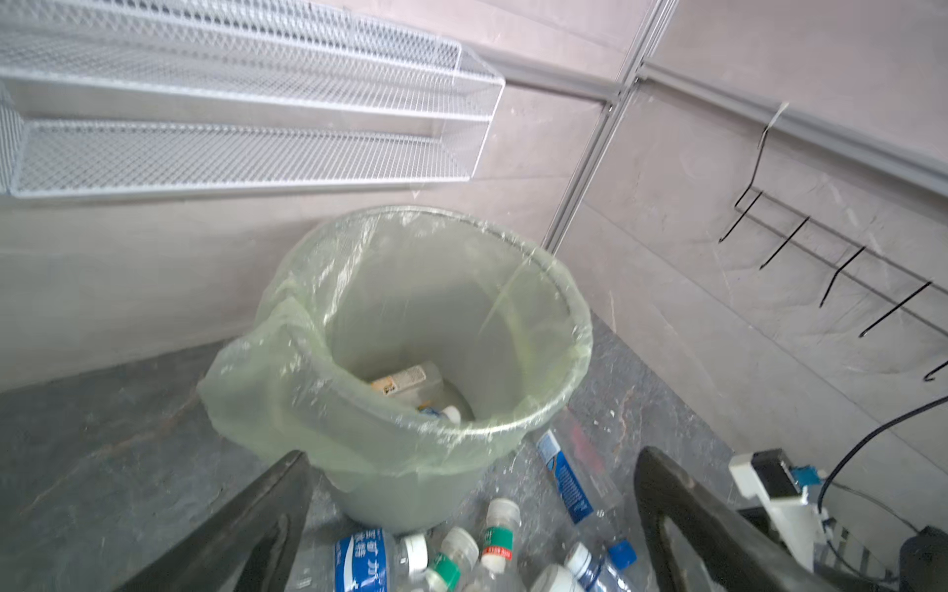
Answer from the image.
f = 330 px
the white bottle near (587, 490) lateral displacement (centimetres; count right as positive): +15.6
the white bottle near (587, 490) up/down from approach axis (gripper frame) (centimetres; positive means down): +34.6
tool tip to the white bottle near (587, 490) along axis (centimetres): 21.5
